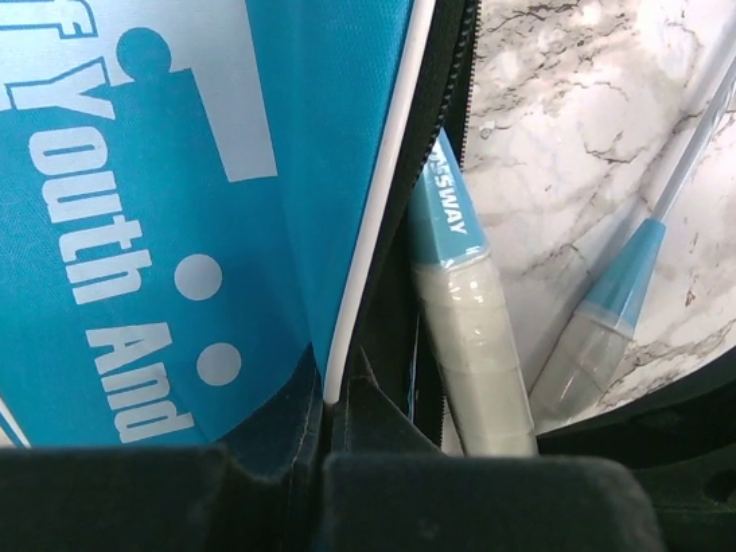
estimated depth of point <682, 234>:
25 cm
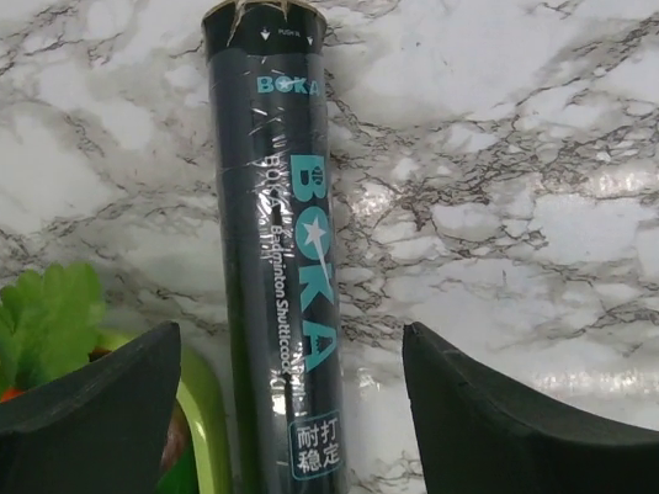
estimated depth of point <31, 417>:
7 cm
